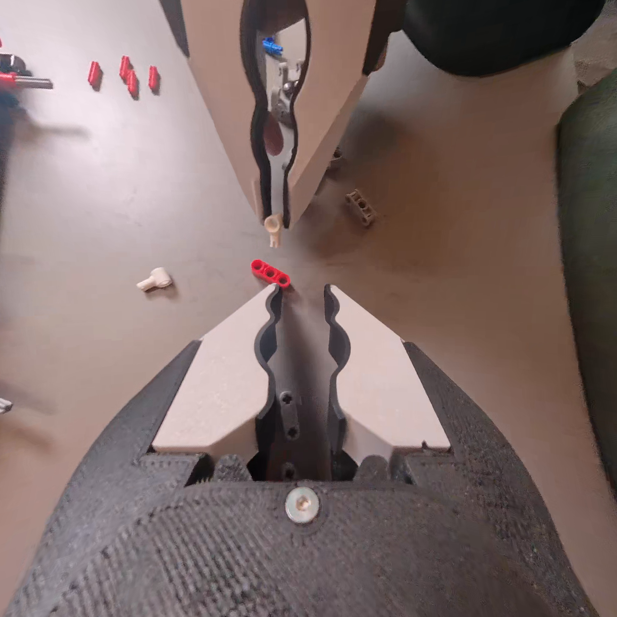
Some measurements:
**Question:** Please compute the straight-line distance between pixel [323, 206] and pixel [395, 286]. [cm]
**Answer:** 6.7 cm

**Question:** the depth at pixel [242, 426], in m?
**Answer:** That's 0.067 m.

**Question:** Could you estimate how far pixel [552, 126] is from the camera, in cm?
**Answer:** Depth: 22.0 cm.

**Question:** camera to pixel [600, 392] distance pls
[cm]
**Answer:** 16.6 cm, roughly.

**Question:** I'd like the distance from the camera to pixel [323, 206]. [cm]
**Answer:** It's 17.6 cm away.

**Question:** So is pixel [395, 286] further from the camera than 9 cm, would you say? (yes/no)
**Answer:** Yes

